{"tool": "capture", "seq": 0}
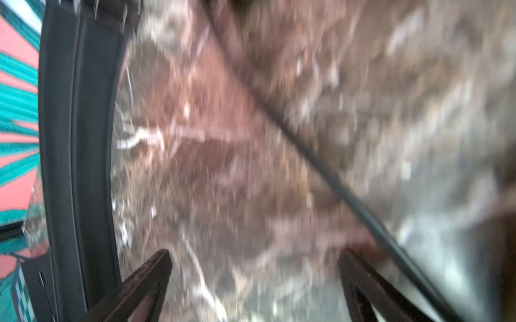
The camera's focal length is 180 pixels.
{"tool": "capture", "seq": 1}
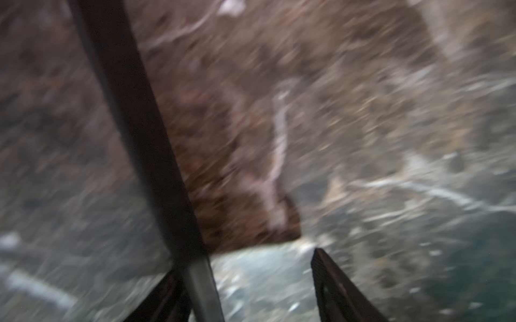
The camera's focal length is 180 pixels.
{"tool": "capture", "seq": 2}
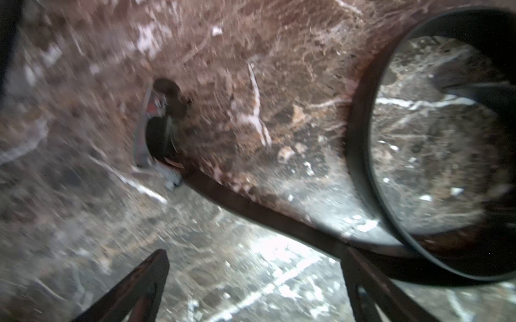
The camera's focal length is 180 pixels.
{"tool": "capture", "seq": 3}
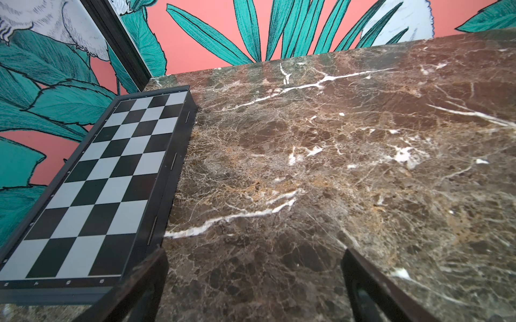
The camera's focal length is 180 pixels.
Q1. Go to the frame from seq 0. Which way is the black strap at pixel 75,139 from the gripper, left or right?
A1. left

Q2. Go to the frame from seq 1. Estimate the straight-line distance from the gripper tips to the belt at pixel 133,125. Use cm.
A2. 8.4 cm

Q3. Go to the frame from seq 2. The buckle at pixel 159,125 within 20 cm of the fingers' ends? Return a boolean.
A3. true

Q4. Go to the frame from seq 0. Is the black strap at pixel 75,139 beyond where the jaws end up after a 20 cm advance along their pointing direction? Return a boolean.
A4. false

